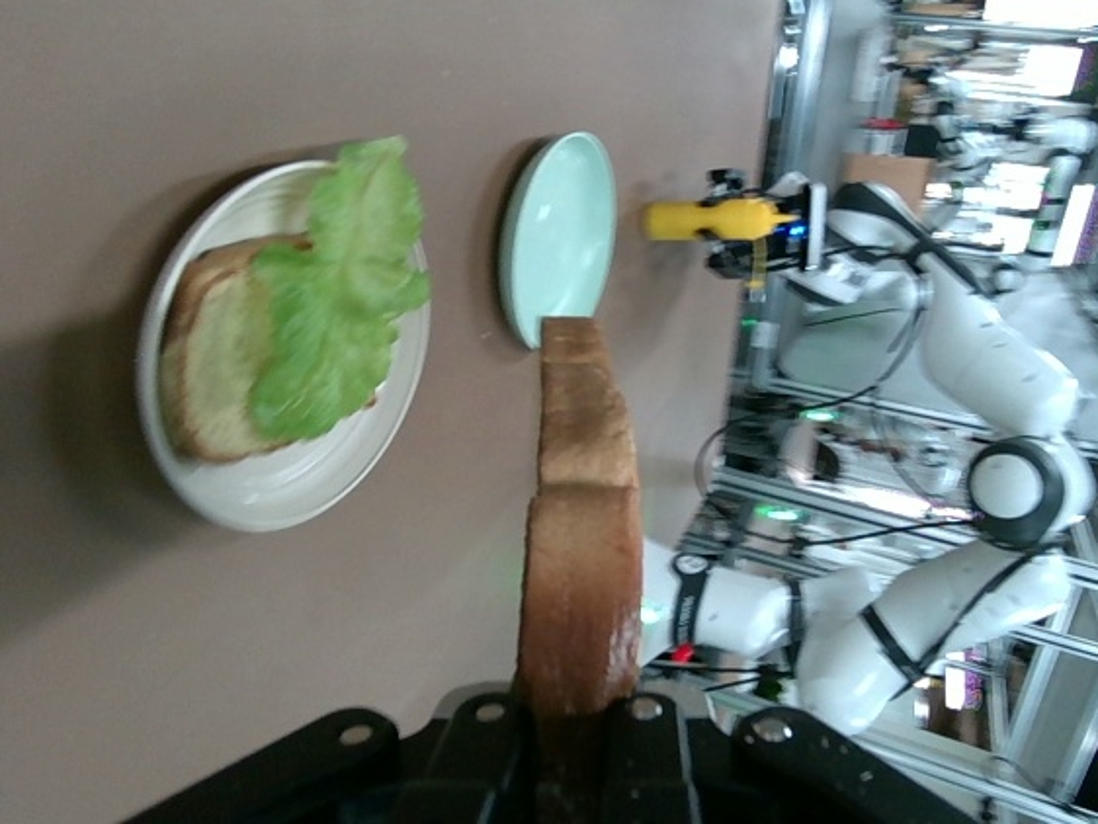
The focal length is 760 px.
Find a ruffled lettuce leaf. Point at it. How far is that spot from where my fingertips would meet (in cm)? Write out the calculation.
Where the fingertips would meet: at (584, 649), depth: about 16.4 cm
Ruffled lettuce leaf: at (340, 288), depth: about 40.5 cm
Forward = object depth - fingertip depth = 40.5 - 16.4 = 24.1 cm
Right of the fingertips: about -14.6 cm
Down from the fingertips: about -10.3 cm
Total distance = sqrt(forward^2 + right^2 + down^2) = sqrt(24.1^2 + (-14.6)^2 + (-10.3)^2) = 30.0 cm
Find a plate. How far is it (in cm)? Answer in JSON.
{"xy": [276, 491], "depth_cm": 42.9}
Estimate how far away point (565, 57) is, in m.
0.670
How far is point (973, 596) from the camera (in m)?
0.921
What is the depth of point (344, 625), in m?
0.533
